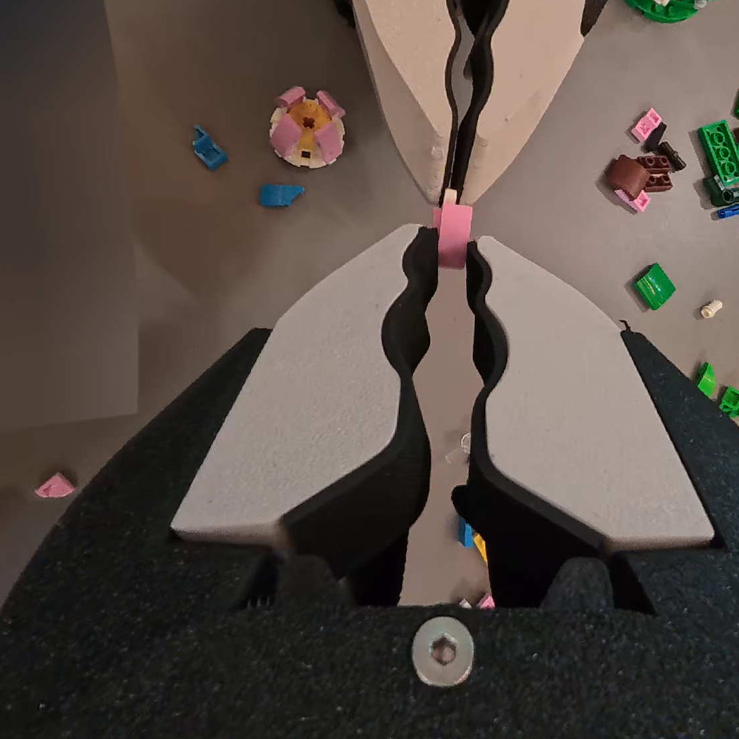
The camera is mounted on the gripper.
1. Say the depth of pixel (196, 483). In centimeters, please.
I'd estimate 7.5 cm.
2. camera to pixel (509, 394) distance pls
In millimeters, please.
It's about 81 mm away.
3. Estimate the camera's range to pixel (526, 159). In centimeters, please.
It's about 22.2 cm away.
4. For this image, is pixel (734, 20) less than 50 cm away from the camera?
yes
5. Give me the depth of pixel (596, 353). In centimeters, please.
8.6 cm, roughly.
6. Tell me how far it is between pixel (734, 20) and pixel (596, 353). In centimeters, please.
They're about 28.0 cm apart.
